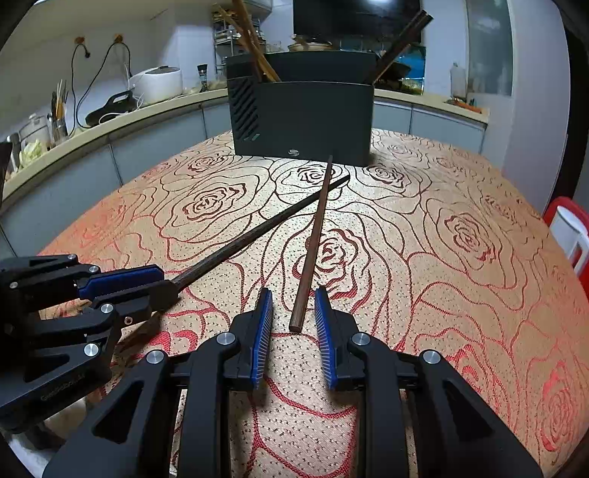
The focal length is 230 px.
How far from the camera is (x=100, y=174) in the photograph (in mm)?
496

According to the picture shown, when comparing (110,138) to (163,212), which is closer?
(163,212)

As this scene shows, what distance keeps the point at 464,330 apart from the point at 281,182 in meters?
0.226

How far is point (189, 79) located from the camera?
101.9 cm

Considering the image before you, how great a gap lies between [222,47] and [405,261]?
166.9cm

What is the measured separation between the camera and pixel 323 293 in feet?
0.386

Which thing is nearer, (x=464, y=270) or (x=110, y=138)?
(x=464, y=270)

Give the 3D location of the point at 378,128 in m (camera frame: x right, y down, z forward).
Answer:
(0.406, -0.535, 0.983)

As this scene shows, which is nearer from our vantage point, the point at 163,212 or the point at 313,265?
the point at 313,265

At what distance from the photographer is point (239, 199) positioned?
0.760 feet

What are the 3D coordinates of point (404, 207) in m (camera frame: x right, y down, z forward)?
(0.110, -0.031, 0.214)

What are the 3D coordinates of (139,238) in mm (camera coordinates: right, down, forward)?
(-145, 0, 183)

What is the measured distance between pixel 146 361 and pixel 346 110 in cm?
30.6

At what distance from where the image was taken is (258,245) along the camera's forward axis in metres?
0.173

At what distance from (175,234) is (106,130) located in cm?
60.8

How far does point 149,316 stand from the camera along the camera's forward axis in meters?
0.102

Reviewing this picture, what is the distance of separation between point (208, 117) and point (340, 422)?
1.054 metres

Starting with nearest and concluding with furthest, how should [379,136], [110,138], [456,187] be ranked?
[456,187] → [379,136] → [110,138]

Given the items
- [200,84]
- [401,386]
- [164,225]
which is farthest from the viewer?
[200,84]

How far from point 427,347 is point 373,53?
0.333 m

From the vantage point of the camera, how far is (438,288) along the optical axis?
133 mm

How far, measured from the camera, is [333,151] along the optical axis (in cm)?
29.9

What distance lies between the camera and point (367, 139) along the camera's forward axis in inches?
10.83
